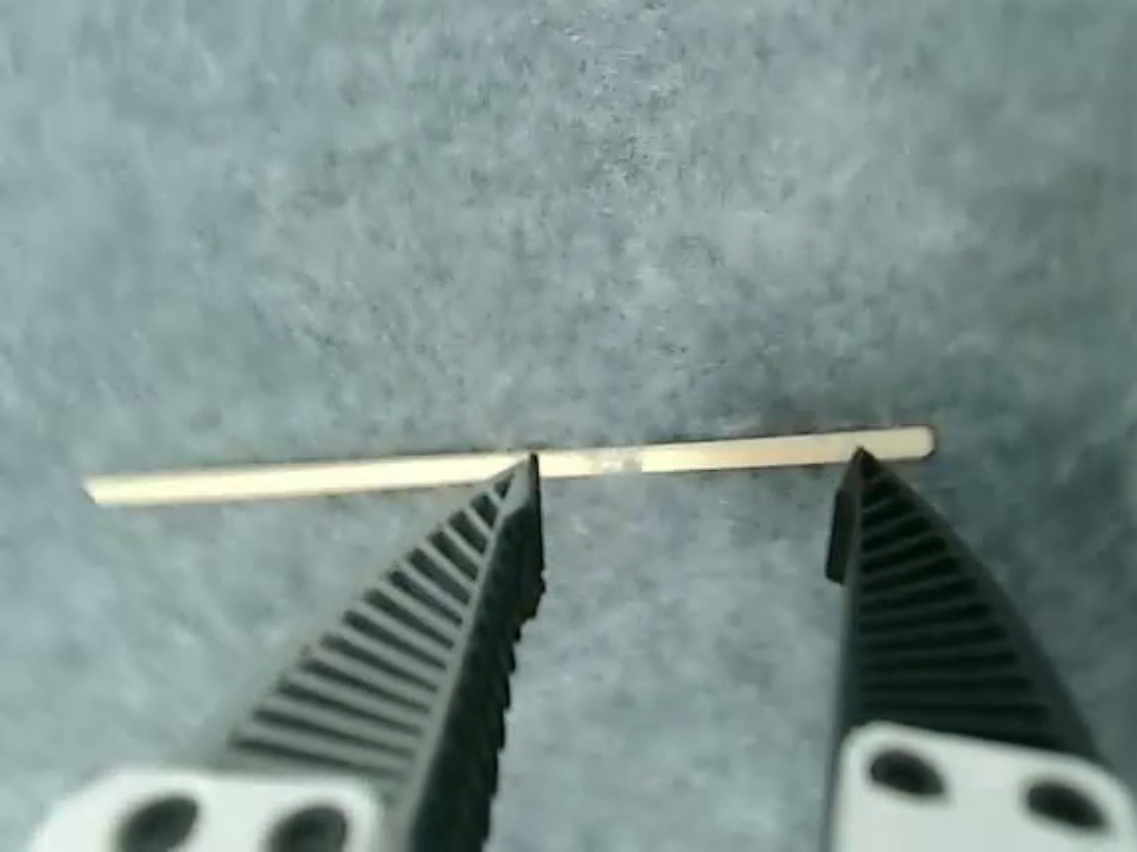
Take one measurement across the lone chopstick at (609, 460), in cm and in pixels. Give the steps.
Actual size ≈ 17.5 cm
Edges: (86, 493), (934, 441)
Size in pixels = √((934 − 86)² + (493 − 441)²) = 850 px
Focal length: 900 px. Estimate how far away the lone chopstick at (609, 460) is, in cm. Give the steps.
Depth = focal length × actual size ÷ size in pixels = 900 × 17.5 ÷ 850 = 18.5 cm
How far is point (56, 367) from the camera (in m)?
0.204
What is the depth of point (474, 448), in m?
0.182
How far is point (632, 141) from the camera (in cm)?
17.8
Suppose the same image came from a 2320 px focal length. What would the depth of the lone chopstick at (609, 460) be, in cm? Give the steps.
Depth = focal length × actual size ÷ size in pixels = 2320 × 17.5 ÷ 850 = 47.8 cm
